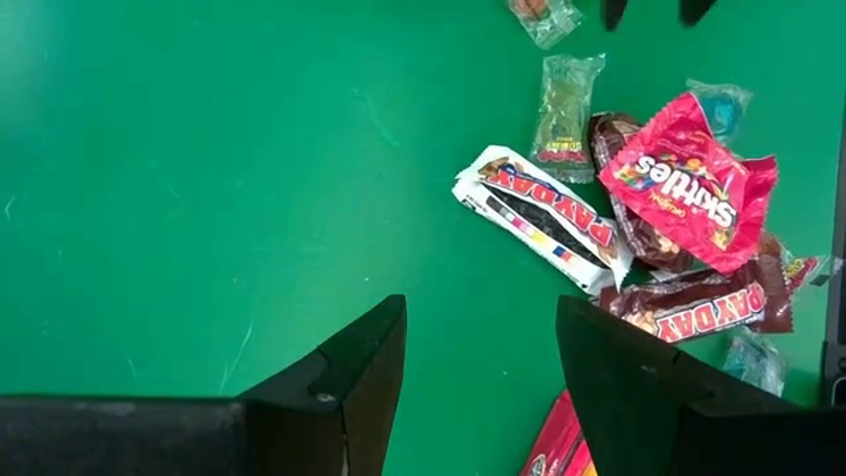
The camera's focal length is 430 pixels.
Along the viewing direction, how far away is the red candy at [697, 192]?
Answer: 8.4in
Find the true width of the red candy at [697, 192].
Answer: 2.0in
